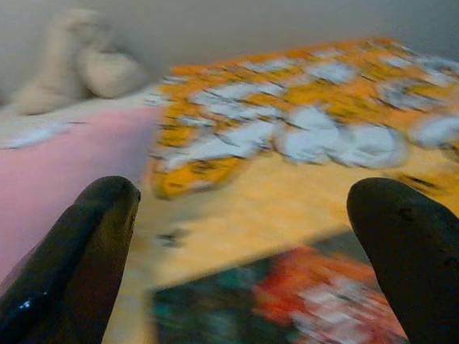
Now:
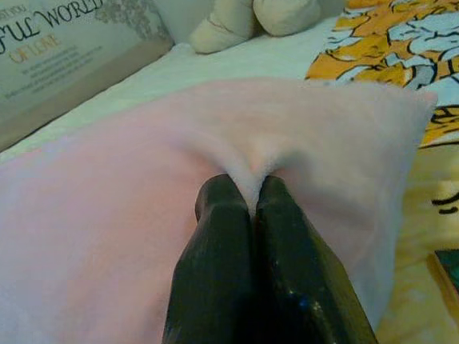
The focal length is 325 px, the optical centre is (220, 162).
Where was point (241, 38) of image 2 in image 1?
[71, 99]
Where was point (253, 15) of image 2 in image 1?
[81, 79]
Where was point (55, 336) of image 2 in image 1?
out of view
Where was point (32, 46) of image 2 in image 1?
out of view
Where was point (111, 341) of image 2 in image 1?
out of view
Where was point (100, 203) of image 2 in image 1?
out of view
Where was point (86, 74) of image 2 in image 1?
out of view
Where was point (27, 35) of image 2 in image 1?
out of view
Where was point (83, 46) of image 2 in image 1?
out of view
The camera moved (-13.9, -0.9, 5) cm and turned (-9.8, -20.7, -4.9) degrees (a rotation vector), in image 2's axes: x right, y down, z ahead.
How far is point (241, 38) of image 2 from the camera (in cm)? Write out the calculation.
Same point in image 1: (71, 99)
Lens distortion: small
Without the rotation = (71, 99) rotated by (9.8, 20.7, 4.9) degrees = (202, 39)
Disparity in x = 202 - 241 = -39 px
Pixels from centre = 202 - 220 = -18 px
Depth = (focal length × move right - pixels from centre × move ahead) / disparity = (325 × (-13.9) - (-18) × 5) / (-39) = (-4517.5 - (-90)) / (-39) = -4427.5 / (-39) = 113.5 cm
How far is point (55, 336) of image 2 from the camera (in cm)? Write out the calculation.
Same point in image 1: out of view, so can't triangulate
Depth by eye ≈ 9.6 cm
